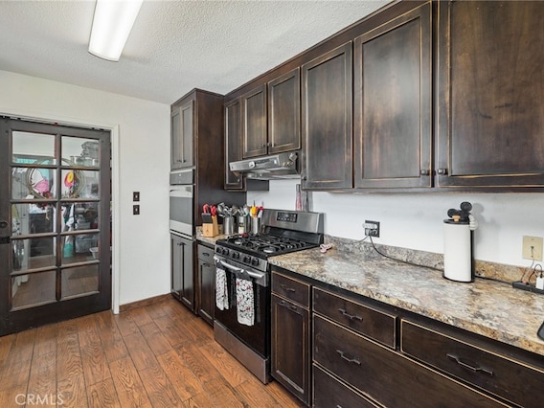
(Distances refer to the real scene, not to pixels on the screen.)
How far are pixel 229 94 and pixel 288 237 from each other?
1.73 meters

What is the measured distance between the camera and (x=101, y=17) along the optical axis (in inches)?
64.0

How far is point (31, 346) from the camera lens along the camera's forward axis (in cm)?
239

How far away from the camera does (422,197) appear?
1761 mm

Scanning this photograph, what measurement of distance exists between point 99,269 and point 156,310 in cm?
81

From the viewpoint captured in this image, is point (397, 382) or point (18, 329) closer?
point (397, 382)

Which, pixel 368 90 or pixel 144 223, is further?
pixel 144 223

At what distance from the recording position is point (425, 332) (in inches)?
44.2

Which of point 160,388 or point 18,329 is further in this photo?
point 18,329

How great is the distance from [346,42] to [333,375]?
6.79 feet

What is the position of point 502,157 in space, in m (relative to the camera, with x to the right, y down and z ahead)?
(1.01, -0.20, 1.17)

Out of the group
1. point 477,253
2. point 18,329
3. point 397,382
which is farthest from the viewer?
point 18,329

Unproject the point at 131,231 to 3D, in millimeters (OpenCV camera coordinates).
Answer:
(-1666, 325, 3150)

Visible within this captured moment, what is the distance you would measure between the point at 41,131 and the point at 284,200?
2566 mm

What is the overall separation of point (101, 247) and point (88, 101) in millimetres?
1622

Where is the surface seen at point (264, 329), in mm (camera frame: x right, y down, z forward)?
(-52, 907, 1914)

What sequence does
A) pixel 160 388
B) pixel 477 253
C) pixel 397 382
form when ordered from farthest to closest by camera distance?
pixel 160 388, pixel 477 253, pixel 397 382

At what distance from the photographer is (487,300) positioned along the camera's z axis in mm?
1182

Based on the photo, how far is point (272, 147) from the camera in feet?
7.83

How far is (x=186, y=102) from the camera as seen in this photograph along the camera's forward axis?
3071mm

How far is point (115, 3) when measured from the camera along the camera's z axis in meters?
1.50

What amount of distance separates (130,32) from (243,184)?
1.54 m

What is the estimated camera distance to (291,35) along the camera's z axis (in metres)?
1.89
